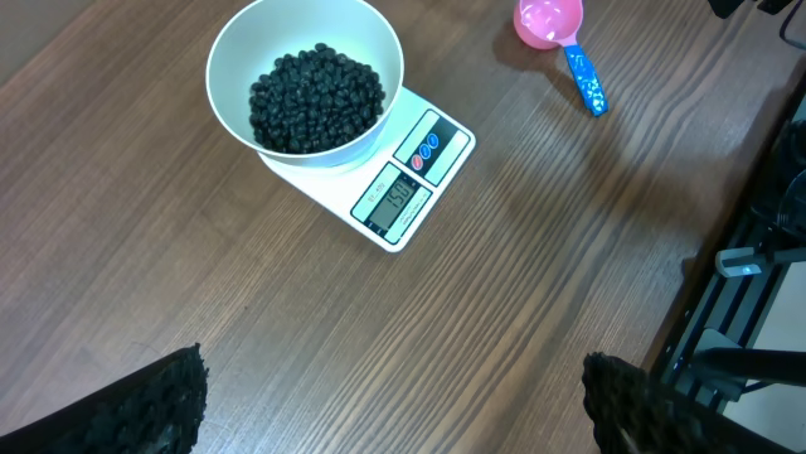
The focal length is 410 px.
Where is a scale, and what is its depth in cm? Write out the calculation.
Pixel: (382, 191)
Edge pixels: (328, 208), (409, 91)
Apparent span = sqrt((409 - 328)^2 + (208 - 91)^2) = 142 px
True span: about 15.0 cm
Distance = focal length * true span / apparent span = 410 * 15.0 / 142 = 43.3 cm
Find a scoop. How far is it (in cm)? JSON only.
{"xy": [547, 18], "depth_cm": 43.9}
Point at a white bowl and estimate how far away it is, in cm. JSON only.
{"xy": [278, 27], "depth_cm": 38.8}
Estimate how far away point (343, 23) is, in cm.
39.2
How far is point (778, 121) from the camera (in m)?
0.455
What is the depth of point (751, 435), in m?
0.061
